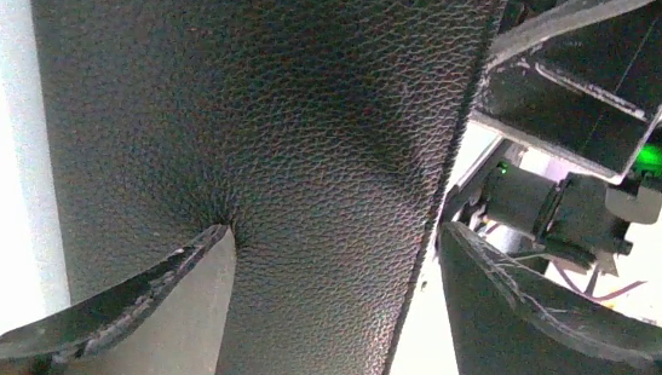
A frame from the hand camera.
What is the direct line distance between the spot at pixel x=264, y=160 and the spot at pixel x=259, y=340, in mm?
69 mm

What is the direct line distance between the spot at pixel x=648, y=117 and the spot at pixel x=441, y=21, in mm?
91 mm

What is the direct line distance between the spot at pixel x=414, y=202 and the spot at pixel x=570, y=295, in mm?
68 mm

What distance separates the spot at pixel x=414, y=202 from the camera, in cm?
15.2 cm

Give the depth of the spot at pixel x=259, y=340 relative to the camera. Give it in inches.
6.9 in

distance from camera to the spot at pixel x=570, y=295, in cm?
8.7 cm

